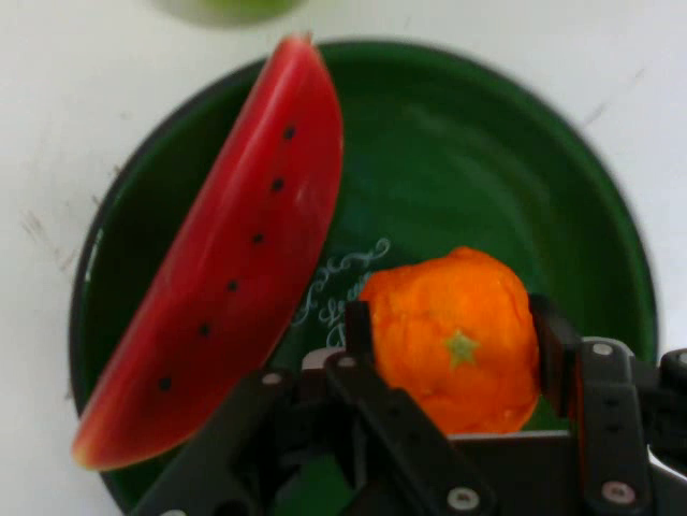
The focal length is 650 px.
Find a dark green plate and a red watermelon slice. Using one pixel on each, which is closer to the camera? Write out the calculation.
Dark green plate: pixel (483, 141), depth: about 25.5 cm
Red watermelon slice: pixel (227, 280), depth: about 21.2 cm
Depths: 21.2 < 25.5
Answer: red watermelon slice
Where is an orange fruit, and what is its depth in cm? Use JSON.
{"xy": [456, 339], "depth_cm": 17.0}
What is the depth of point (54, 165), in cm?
28.4
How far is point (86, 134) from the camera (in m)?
0.283
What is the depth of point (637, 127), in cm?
27.2
